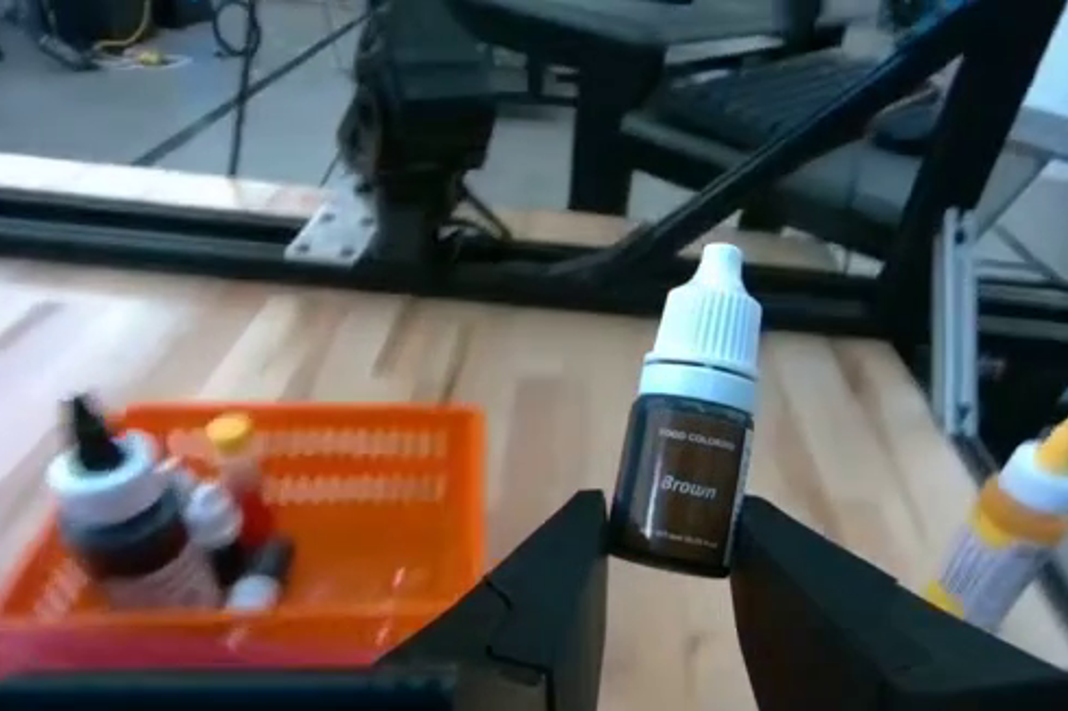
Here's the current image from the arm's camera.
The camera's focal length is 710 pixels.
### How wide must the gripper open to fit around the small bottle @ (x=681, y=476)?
1.6 centimeters

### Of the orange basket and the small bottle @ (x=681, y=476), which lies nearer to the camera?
The small bottle

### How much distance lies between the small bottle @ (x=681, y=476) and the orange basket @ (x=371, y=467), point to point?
26.1 centimeters

